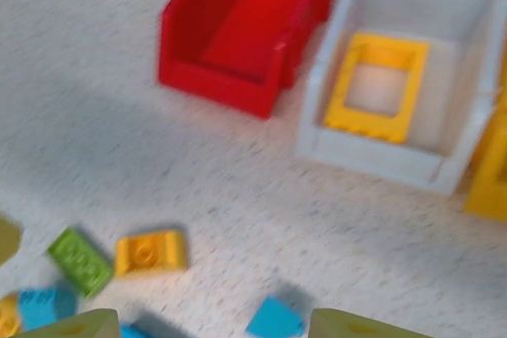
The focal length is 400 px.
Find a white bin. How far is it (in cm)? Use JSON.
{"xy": [451, 4], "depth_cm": 33.7}
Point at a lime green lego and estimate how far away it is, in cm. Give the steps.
Location: (85, 267)
Endpoints: (66, 277), (95, 248)
Size in the image = sqrt((95 - 66)**2 + (277 - 248)**2) = 41 px
True size ~ 3.5 cm
Distance from the camera = focal length * true size / size in the image = 400 * 3.5 / 41 = 34.1 cm
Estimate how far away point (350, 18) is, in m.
0.34
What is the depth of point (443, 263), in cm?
29.8
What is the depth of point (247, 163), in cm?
36.6
